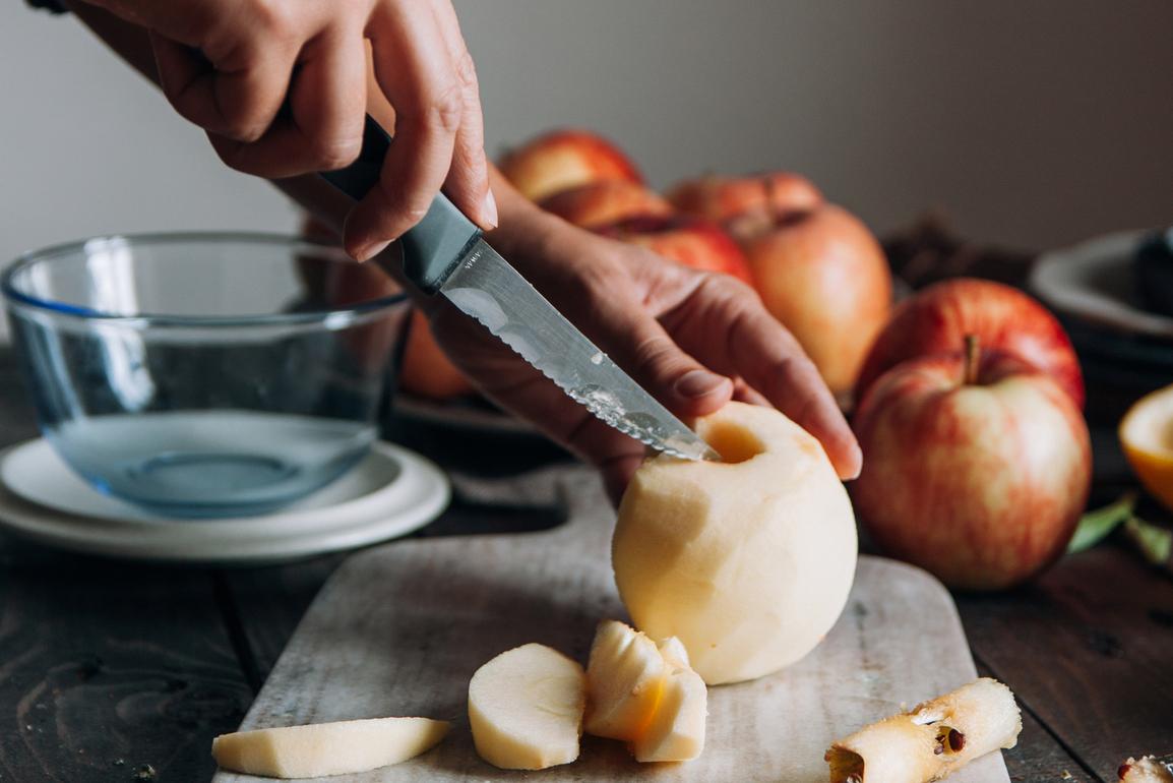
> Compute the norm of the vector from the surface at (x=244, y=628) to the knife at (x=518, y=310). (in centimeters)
14.2
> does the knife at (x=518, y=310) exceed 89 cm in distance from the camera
nope
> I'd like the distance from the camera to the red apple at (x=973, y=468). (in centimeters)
65.0
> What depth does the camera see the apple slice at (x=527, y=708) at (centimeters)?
52.9
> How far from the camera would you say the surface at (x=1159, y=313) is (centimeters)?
86.0
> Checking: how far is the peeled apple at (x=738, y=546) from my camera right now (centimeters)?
55.4
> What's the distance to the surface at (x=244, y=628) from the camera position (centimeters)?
61.7
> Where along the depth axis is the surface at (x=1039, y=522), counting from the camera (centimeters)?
65.1
